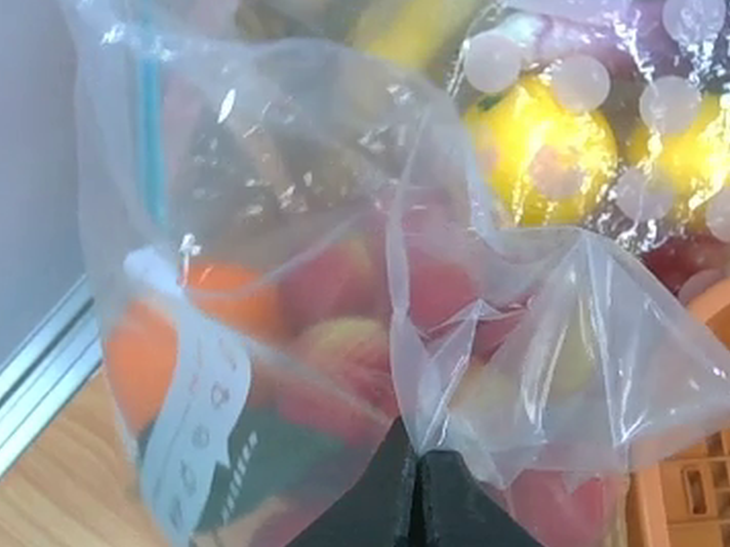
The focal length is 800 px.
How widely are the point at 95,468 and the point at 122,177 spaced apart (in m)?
0.21

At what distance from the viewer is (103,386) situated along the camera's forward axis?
416 mm

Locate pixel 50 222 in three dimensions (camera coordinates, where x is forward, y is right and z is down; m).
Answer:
(0.398, -0.151, -0.024)

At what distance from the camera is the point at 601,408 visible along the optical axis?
14.9 cm

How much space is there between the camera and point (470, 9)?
0.38m

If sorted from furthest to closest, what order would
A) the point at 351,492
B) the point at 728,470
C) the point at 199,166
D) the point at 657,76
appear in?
the point at 728,470
the point at 657,76
the point at 199,166
the point at 351,492

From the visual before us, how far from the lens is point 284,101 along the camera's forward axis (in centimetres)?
25.7

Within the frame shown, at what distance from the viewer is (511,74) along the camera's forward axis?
14.62 inches

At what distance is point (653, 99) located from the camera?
35.7 cm

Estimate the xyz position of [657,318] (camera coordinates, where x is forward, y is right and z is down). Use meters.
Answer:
(0.156, 0.058, 0.009)

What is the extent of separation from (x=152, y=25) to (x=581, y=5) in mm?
202

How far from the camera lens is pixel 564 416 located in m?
0.15

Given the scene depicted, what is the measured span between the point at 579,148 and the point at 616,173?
0.81 inches

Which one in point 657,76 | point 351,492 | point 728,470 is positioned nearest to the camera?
point 351,492

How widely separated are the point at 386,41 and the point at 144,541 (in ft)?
0.87

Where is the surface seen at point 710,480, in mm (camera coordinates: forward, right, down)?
(397, 180, 107)

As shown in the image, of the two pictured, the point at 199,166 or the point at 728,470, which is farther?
the point at 728,470

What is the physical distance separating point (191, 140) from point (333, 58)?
52 mm

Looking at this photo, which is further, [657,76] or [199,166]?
[657,76]

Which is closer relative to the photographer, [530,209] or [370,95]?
[370,95]

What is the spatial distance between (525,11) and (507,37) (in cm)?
1.5

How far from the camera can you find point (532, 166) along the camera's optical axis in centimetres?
36.3

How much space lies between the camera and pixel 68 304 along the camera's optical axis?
444 mm
